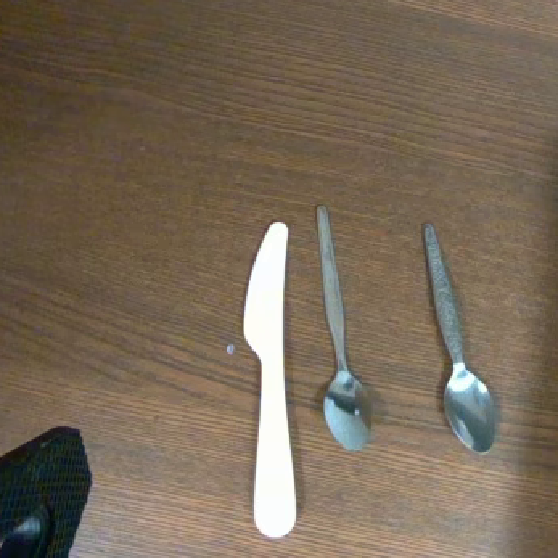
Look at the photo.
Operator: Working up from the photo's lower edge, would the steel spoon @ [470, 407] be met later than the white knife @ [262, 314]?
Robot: no
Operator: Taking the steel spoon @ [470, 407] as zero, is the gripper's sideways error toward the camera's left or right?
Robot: left
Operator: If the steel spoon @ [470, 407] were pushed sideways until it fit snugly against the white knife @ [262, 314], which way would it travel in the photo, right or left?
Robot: left
